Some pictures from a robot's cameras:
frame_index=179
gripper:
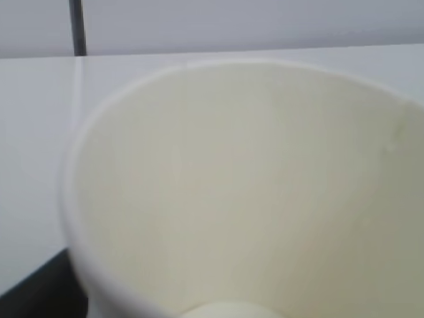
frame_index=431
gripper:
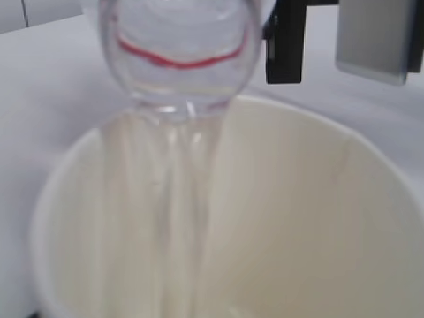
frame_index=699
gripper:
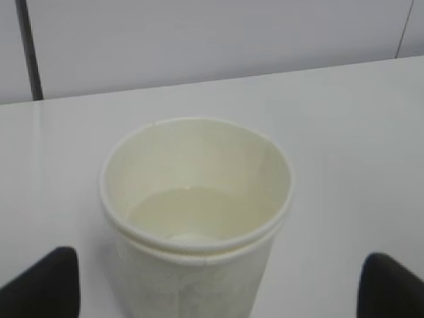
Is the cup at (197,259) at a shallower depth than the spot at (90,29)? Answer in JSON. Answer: {"result": true}
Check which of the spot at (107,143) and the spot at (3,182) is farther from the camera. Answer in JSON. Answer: {"result": "spot at (107,143)"}
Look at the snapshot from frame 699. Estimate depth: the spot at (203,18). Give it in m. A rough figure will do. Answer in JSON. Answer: {"result_m": 0.38}
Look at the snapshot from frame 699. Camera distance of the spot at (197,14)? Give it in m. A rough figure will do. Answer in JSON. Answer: {"result_m": 0.38}
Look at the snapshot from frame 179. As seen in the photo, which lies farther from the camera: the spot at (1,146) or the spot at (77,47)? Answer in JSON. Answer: {"result": "spot at (77,47)"}
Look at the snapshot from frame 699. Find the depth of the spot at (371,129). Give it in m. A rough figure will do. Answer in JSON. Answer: {"result_m": 0.35}
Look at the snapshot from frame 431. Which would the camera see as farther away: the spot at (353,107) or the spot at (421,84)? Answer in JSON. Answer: {"result": "spot at (421,84)"}
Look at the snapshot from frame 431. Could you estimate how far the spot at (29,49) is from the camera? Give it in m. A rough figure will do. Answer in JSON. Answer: {"result_m": 0.37}
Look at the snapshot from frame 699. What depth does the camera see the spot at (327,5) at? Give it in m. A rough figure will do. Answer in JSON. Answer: {"result_m": 0.43}
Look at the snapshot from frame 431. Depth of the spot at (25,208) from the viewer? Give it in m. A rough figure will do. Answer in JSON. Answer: {"result_m": 0.20}
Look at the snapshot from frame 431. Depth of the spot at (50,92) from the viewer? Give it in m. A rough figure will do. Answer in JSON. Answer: {"result_m": 0.31}
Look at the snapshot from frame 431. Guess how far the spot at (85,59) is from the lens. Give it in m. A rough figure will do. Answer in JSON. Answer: {"result_m": 0.36}
